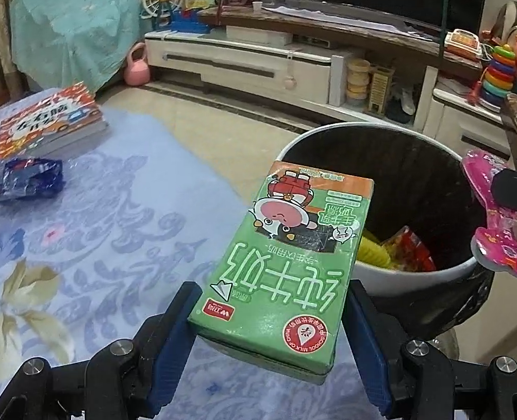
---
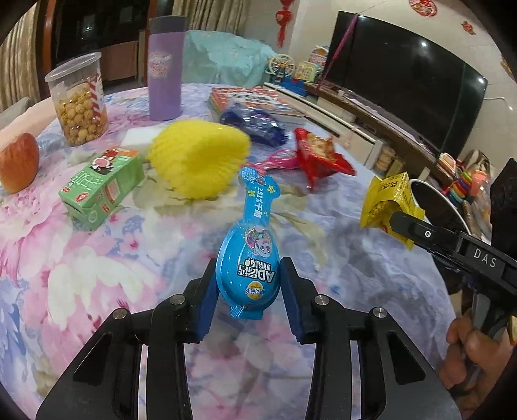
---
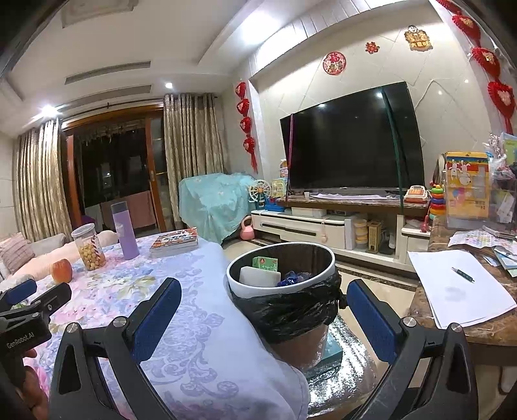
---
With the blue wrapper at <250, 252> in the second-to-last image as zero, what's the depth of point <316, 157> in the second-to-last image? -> 8.6 cm
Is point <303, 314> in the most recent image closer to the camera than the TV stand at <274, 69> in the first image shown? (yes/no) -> Yes
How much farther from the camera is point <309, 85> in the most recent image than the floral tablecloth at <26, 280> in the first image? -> 134.3 cm
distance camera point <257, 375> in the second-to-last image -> 9.7 cm
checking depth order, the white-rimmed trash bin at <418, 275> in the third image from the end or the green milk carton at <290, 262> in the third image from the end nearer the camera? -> The green milk carton
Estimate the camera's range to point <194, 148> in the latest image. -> 274.4 cm
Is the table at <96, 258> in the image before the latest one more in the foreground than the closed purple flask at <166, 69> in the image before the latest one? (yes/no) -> Yes
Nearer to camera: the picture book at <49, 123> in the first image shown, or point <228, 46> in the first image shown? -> The picture book at <49, 123> in the first image shown
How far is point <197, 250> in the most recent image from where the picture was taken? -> 59.6 cm
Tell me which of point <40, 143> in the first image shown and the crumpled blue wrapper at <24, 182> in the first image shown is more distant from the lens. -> Point <40, 143> in the first image shown
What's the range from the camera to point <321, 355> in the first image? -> 8.6 cm
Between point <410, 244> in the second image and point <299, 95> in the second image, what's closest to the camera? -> Point <410, 244> in the second image
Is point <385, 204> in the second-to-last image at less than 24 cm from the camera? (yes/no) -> Yes
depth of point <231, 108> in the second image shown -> 25.9 cm
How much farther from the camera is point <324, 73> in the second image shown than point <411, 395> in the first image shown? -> 111.2 cm
